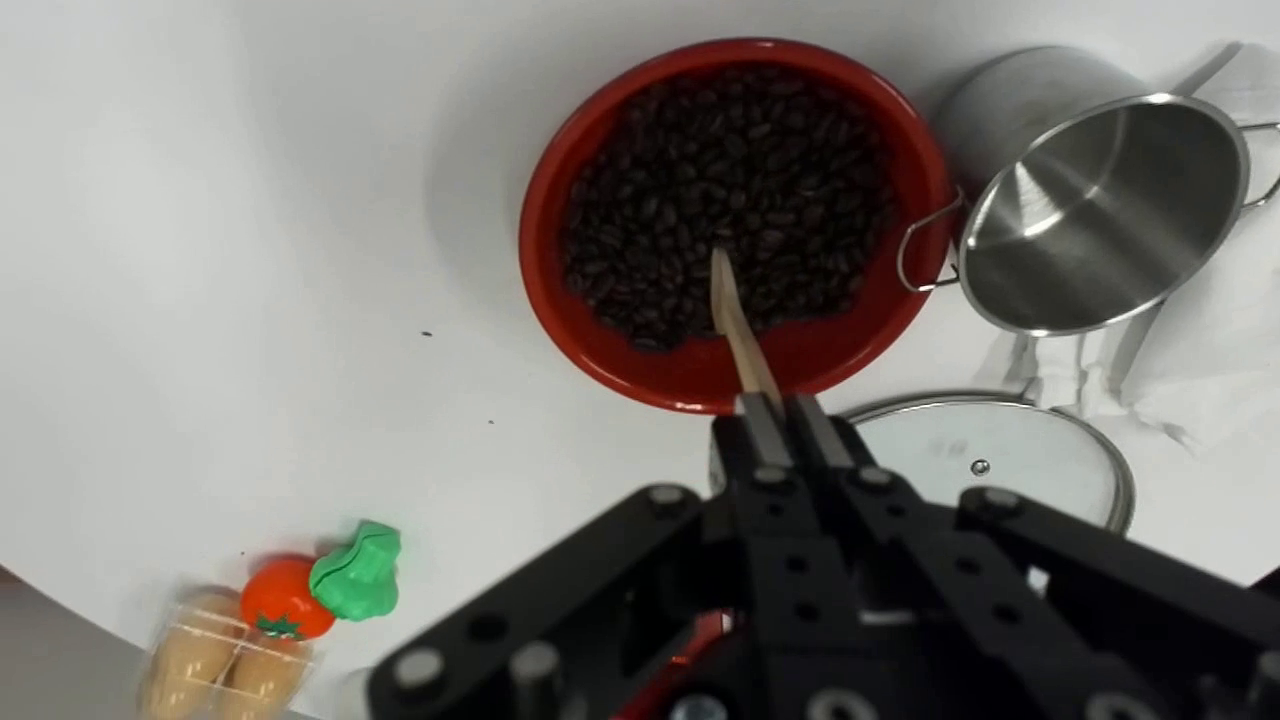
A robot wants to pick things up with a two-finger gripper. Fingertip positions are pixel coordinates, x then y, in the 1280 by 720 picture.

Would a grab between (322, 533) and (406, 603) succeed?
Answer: Yes

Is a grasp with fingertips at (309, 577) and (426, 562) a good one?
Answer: No

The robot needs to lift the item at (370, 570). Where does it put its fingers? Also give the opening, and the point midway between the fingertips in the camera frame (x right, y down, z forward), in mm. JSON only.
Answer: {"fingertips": [[297, 553], [421, 576]], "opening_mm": 79, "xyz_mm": [-180, 133, 476]}

